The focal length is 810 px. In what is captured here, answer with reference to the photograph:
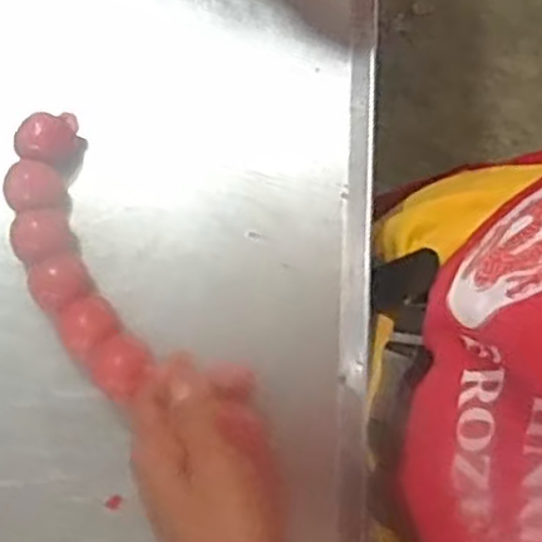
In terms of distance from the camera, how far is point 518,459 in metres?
0.312

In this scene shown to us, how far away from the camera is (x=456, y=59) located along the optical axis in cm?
142.9

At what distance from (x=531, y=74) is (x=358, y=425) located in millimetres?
1119

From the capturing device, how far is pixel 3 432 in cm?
48.9

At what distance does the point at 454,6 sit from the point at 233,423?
116.5 cm

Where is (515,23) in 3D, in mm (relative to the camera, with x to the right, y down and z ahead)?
(422, -435, 1442)

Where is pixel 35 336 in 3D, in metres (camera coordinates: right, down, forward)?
(-0.146, 0.041, 0.499)

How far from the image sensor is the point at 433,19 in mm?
1427

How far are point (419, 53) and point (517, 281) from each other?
118.6 cm

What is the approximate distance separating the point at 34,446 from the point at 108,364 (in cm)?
7.6

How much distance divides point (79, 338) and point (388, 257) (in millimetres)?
201

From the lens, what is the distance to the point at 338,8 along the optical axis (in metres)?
0.567

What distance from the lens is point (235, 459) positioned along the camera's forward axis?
396 mm

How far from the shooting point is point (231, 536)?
1.234 ft

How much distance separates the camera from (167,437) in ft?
1.350

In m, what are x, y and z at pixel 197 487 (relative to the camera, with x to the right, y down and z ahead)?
(-0.035, 0.098, 0.391)

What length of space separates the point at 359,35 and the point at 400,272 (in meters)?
0.175

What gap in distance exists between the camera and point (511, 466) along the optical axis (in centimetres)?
31.4
